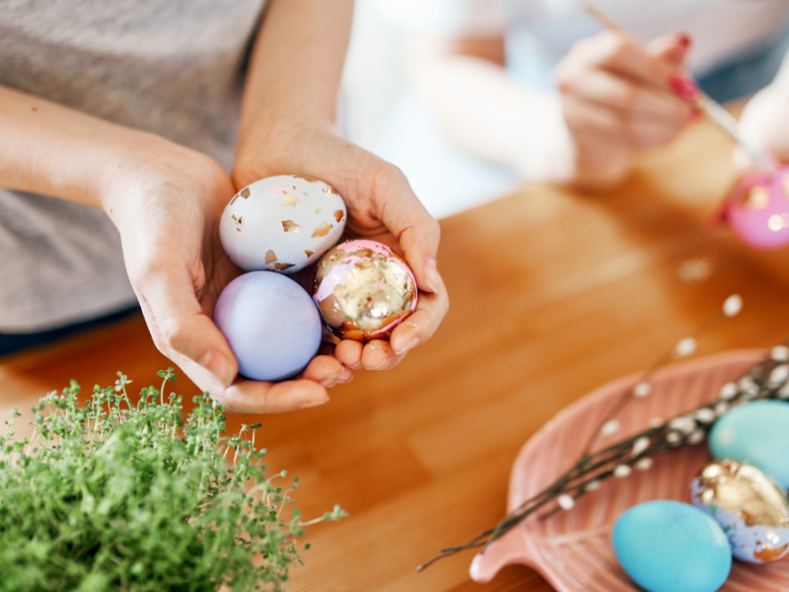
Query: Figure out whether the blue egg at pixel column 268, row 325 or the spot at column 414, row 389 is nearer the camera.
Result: blue egg at pixel column 268, row 325
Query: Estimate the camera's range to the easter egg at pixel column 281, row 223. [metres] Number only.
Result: 0.319
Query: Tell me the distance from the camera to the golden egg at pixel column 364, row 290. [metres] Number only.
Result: 0.307
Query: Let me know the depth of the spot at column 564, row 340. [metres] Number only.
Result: 0.410
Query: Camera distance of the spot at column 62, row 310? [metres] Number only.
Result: 0.410
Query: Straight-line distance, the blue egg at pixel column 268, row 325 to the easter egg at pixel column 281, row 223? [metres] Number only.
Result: 0.053
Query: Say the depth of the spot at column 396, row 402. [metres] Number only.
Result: 0.378
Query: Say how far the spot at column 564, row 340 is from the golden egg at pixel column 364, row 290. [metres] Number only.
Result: 0.153
